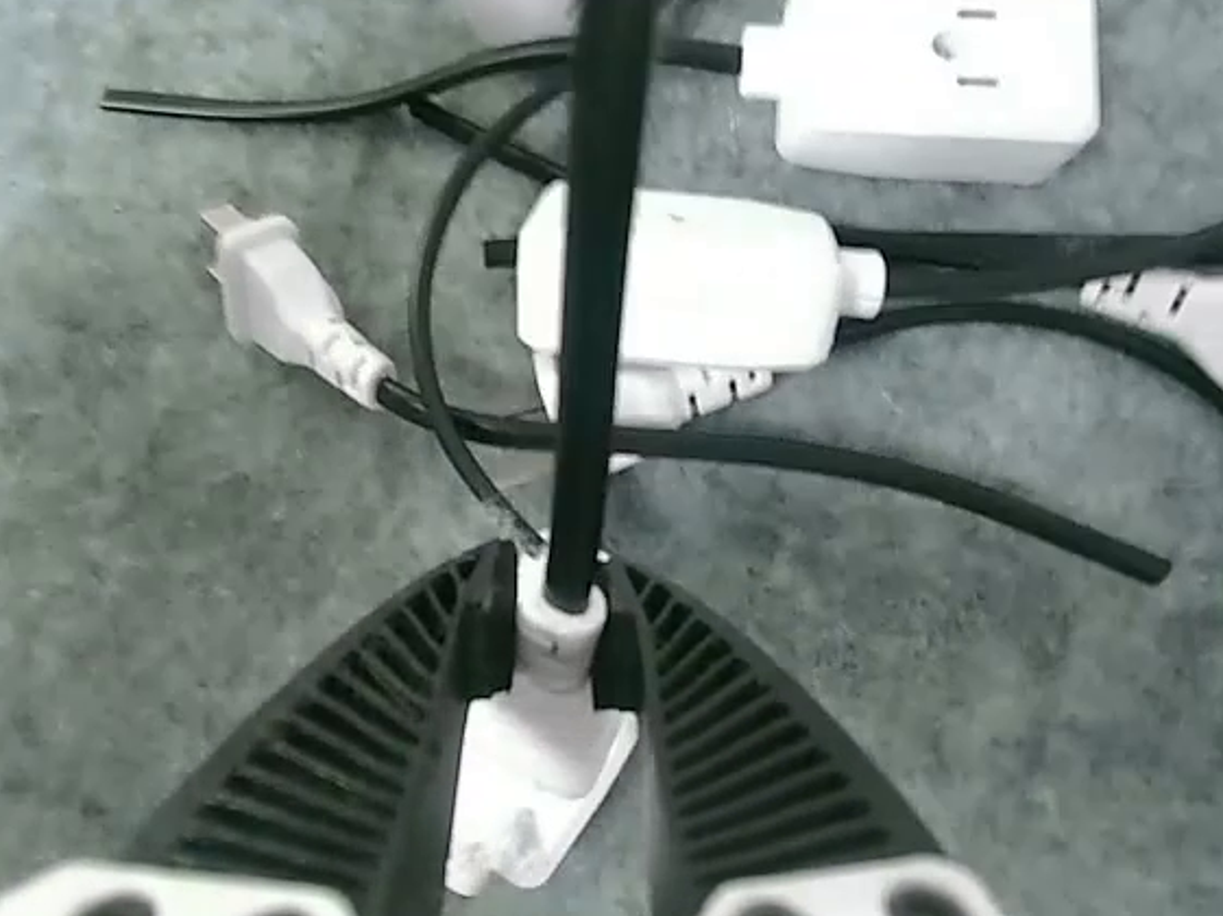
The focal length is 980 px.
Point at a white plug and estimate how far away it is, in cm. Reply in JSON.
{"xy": [899, 73], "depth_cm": 16.0}
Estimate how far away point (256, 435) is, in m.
0.185
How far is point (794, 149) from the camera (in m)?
0.170
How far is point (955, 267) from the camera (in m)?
0.174
